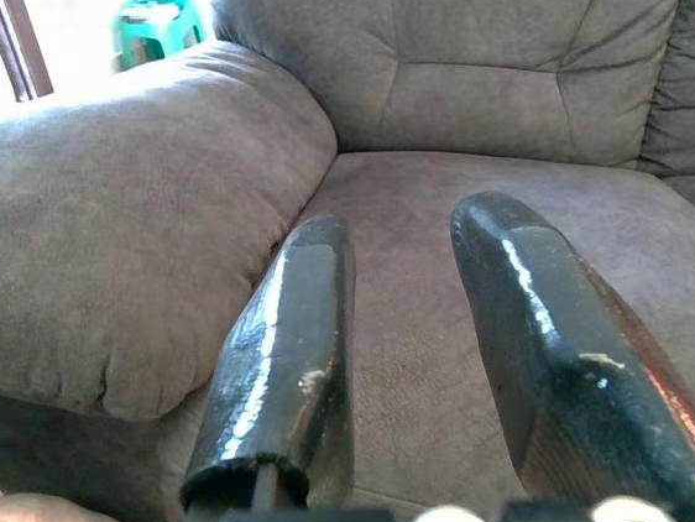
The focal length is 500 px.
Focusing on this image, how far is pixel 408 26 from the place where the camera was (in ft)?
2.211

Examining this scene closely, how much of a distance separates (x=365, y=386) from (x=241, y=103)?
1.188 ft

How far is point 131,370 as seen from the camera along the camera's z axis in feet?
1.033

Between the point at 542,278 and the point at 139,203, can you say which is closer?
the point at 542,278

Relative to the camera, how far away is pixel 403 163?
0.658 meters

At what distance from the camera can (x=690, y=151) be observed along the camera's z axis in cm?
69.0

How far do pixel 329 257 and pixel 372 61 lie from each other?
2.223ft

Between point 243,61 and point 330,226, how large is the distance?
2.213ft

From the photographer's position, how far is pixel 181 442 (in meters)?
0.365

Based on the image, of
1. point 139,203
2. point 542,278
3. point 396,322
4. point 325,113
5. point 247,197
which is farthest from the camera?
point 325,113

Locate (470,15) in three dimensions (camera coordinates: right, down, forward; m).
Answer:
(0.170, -0.338, 0.665)

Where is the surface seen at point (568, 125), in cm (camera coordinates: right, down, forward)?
(31.4, -19.3, 68.9)

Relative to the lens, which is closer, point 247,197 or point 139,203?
point 139,203

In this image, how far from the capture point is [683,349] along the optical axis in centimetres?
38.1

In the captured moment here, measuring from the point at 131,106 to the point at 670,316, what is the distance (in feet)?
1.653

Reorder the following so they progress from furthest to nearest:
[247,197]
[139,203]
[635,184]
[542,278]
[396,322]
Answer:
[635,184], [247,197], [396,322], [139,203], [542,278]

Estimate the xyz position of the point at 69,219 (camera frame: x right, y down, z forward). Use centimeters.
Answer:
(-18.0, -2.7, 32.2)

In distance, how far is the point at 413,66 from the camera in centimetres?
68.7

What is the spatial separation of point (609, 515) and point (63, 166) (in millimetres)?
389

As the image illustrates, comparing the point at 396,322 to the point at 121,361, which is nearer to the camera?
the point at 121,361

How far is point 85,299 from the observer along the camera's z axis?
30.3 centimetres

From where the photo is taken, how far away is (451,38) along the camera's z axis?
673 millimetres

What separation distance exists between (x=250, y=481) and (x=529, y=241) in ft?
0.165
